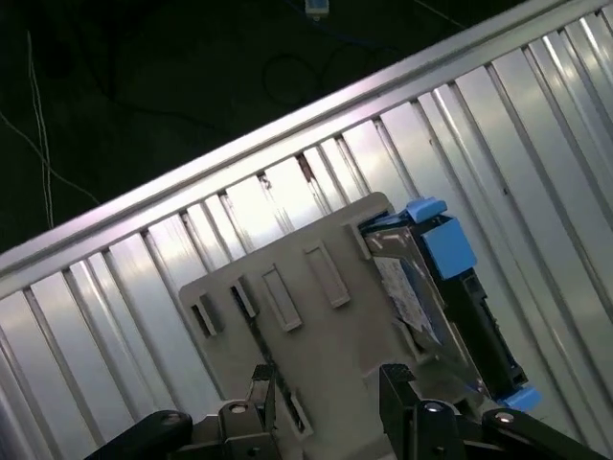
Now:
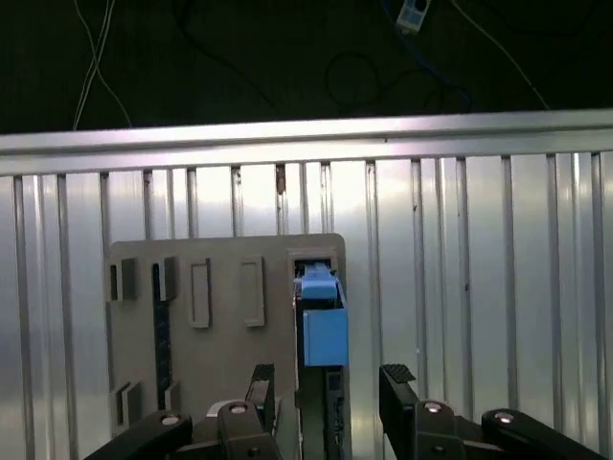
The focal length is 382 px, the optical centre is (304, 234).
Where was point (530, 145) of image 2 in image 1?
[503, 46]
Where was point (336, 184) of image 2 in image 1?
[355, 150]
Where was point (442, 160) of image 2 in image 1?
[436, 90]
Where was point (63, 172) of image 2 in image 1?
[106, 247]
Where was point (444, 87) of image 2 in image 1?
[374, 52]
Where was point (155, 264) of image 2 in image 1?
[232, 287]
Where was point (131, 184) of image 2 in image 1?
[173, 229]
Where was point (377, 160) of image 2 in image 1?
[381, 114]
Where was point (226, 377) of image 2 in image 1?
[336, 362]
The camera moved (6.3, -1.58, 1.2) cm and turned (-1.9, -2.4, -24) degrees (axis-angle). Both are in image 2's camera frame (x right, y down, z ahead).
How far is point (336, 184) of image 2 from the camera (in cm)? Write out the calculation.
In image 1: (355, 150)
Lens distortion: small
Corrected for the turn = (355, 150) rotated by (1.9, 2.4, 24) degrees = (404, 168)
Disparity in x = 404 - 336 = 68 px
Pixels from centre = 404 - 304 = 100 px
Depth = (focal length × move right - pixels from centre × move ahead) / disparity = (382 × 6.3 - 100 × 1.2) / 68 = (2406.6 - 120) / 68 = 2286.6 / 68 = 33.6 cm
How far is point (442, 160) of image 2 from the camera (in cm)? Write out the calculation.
In image 1: (436, 90)
Lens distortion: small
Corrected for the turn = (436, 90) rotated by (1.9, 2.4, 24) degrees = (507, 145)
Disparity in x = 507 - 442 = 65 px
Pixels from centre = 507 - 304 = 203 px
Depth = (focal length × move right - pixels from centre × move ahead) / disparity = (382 × 6.3 - 203 × 1.2) / 65 = (2406.6 - 243.6) / 65 = 2163 / 65 = 33.3 cm
